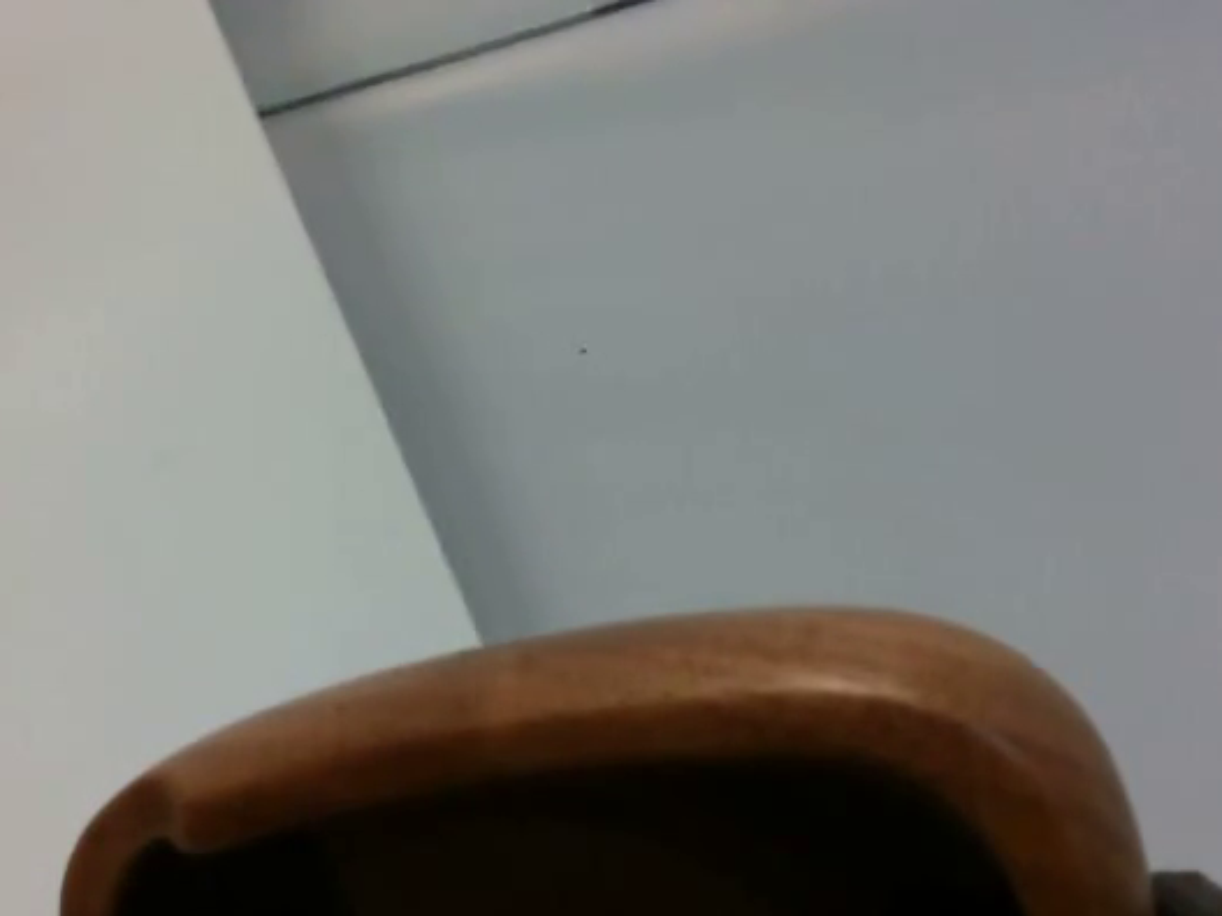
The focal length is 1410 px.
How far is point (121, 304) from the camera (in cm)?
45.2
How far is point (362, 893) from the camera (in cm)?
13.7
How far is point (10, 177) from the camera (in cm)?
42.1
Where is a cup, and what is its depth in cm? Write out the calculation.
Position in the image: (629, 880)
Edge pixels: (73, 861), (1144, 861)
Apparent span = 1144 - 73 = 1071 px
True span: about 9.3 cm
Distance = focal length * true span / apparent span = 1410 * 9.3 / 1071 = 12.2 cm
